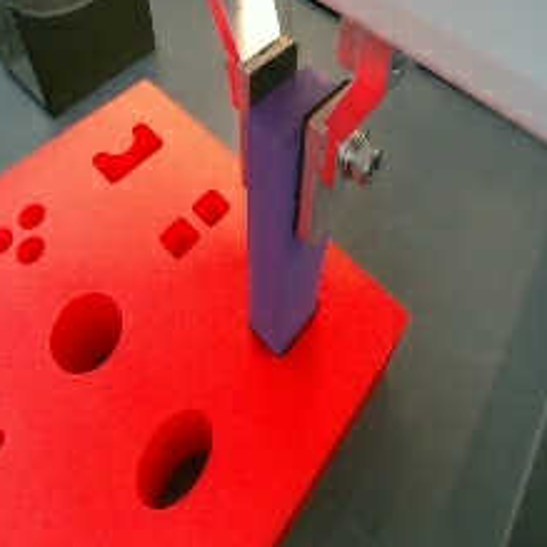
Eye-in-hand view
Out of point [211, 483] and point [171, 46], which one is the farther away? point [171, 46]
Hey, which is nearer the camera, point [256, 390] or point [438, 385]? point [256, 390]
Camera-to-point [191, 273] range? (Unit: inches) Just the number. 8.4
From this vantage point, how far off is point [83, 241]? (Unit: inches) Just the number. 8.6
